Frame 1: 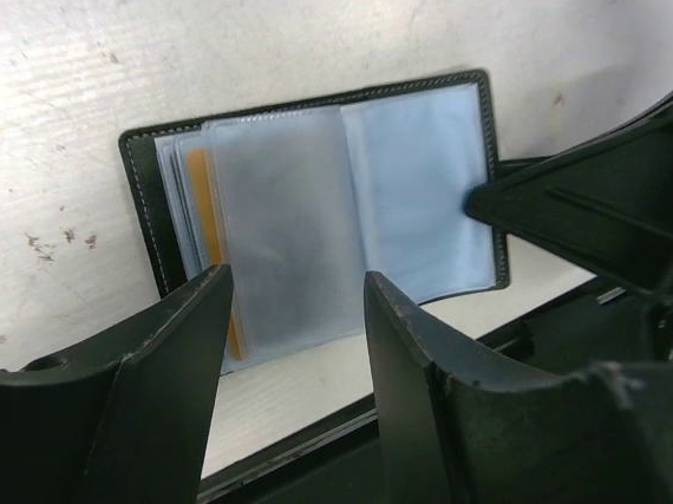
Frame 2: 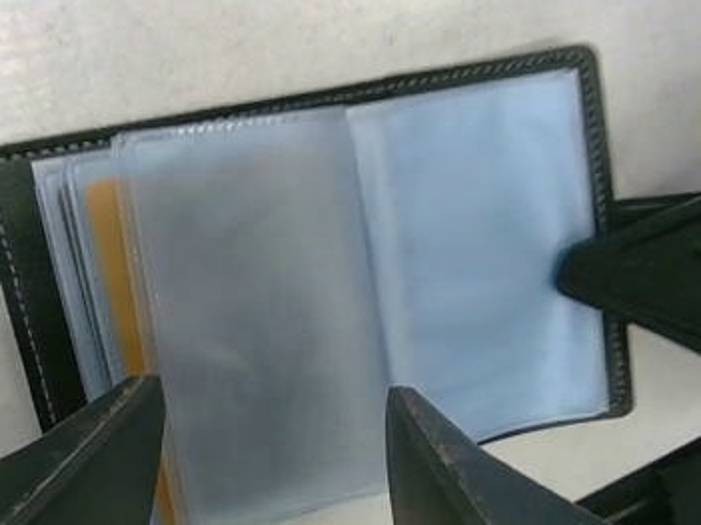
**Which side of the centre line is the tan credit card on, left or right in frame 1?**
left

